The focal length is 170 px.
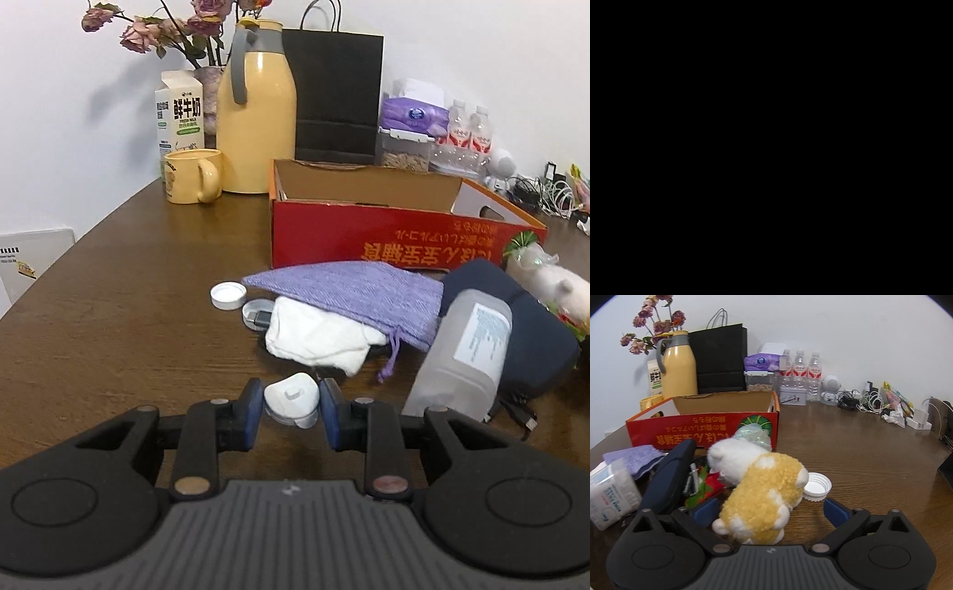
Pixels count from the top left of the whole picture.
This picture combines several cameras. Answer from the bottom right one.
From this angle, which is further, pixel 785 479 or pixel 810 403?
pixel 810 403

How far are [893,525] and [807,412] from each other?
0.504 meters

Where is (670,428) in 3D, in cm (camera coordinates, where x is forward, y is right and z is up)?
(26.6, -18.7, 5.5)

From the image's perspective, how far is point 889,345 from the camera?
53.3cm

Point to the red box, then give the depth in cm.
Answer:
[699,431], 27.3 cm

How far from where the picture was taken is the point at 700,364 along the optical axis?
22.17 inches

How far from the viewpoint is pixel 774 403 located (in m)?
0.338

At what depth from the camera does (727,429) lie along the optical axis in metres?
0.274

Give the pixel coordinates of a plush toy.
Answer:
(762, 492)

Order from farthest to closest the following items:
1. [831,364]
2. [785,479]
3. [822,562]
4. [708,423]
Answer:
1. [831,364]
2. [708,423]
3. [785,479]
4. [822,562]

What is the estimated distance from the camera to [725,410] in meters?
0.477

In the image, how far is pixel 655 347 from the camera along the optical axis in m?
0.478

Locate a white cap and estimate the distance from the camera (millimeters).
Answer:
[816, 485], 203 millimeters

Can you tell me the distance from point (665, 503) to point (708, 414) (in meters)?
0.172

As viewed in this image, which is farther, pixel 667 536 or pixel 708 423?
pixel 708 423

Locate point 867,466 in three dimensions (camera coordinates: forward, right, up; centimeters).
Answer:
(26.6, 17.0, -1.4)

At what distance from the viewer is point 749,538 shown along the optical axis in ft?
0.400

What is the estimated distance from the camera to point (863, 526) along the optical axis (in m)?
0.075

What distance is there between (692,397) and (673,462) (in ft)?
1.172

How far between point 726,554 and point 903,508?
23.9 centimetres
